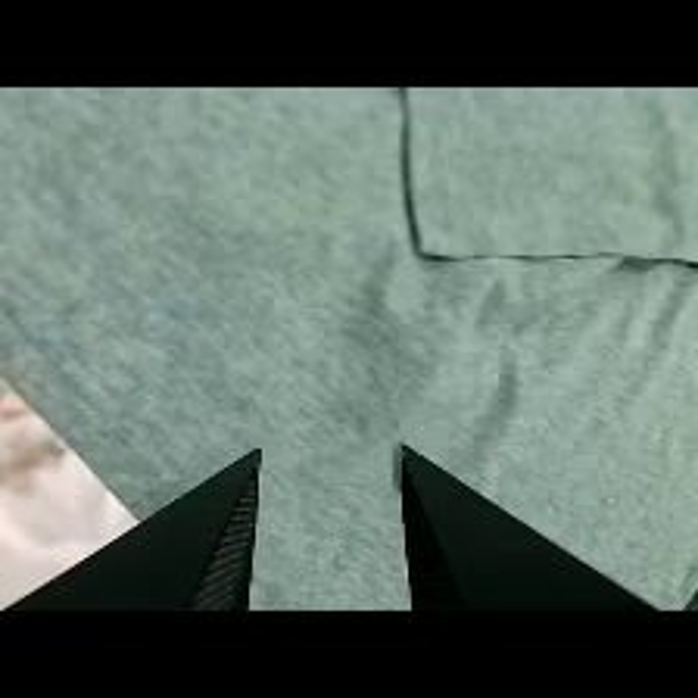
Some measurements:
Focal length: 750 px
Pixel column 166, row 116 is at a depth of 293 millimeters.
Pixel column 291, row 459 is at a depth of 337 millimeters.
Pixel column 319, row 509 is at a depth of 346 millimeters.
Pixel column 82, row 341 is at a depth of 291 millimeters.
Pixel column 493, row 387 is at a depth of 377 millimeters.
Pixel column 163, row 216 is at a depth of 297 millimeters.
